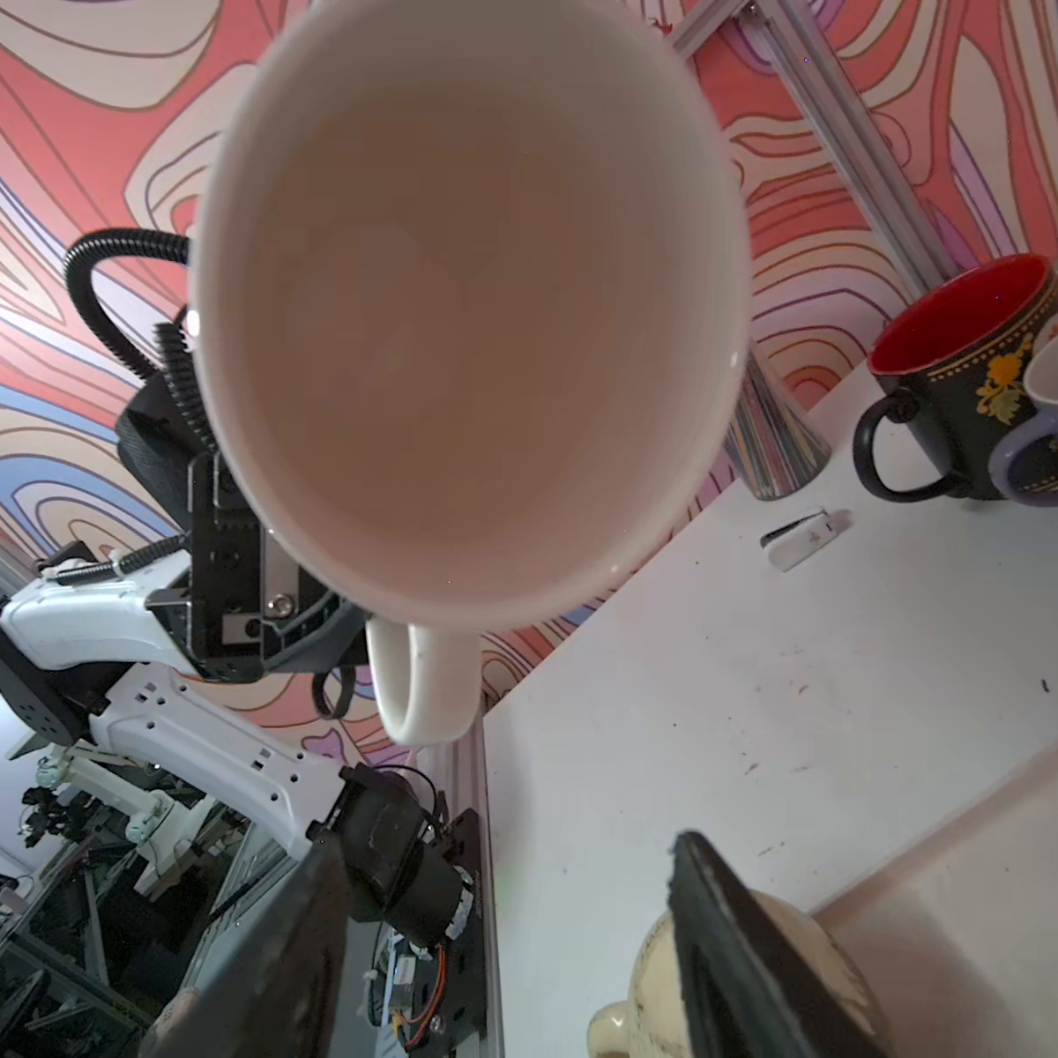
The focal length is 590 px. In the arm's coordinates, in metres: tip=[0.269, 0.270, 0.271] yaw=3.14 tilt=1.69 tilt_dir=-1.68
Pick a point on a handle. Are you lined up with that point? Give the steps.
Handle: at (1039, 424)
Where the gripper would land if lowered straight down: below the picture
Gap right in the picture ~ 0.249 m
Gap up in the picture ~ 0.244 m
Picture right, in the arm's axes = (cos(yaw), sin(yaw)) = (cos(3.14), sin(3.14)) = (-1.000, 0.002)
Picture up, in the arm's axes = (-sin(yaw), cos(yaw)) = (-0.002, -1.000)
Move = gap right * picture right + gap up * picture up = 0.249 * (-1.000, 0.002) + 0.244 * (-0.002, -1.000) = (-0.249, -0.244) m
Goal = tip + move = (0.269, 0.270) + (-0.249, -0.244) = (0.020, 0.026) m
Length of the move = sqrt((-0.249)**2 + (-0.244)**2) = 0.349 m
Lined up (within 0.02 m)? 0.349 >= 0.02, so no
